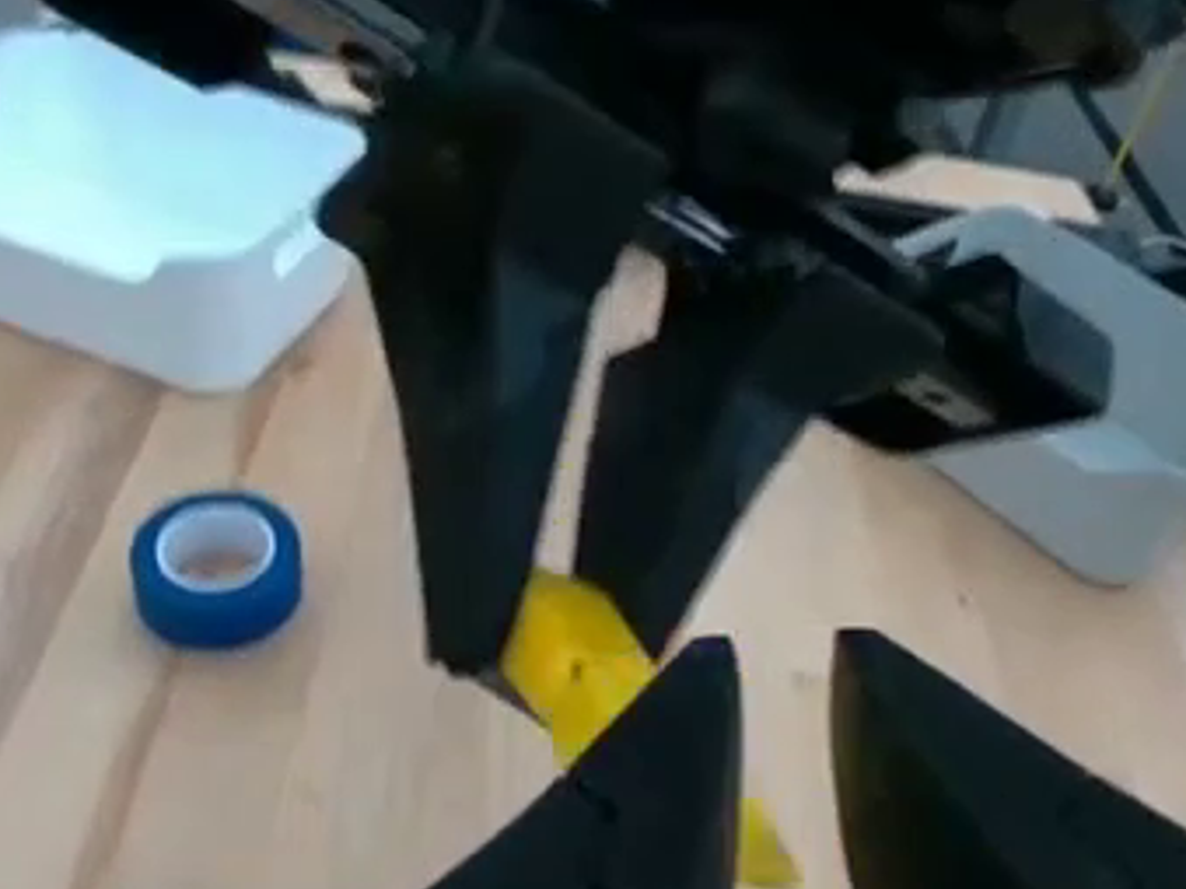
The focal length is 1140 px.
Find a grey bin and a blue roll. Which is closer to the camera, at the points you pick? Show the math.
Grey bin: at (1103, 488), depth ~ 50.6 cm
Blue roll: at (218, 540), depth ~ 43.3 cm
Depths: 43.3 < 50.6
Answer: blue roll
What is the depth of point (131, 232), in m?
0.58
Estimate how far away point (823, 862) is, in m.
0.41
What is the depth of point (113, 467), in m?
0.47
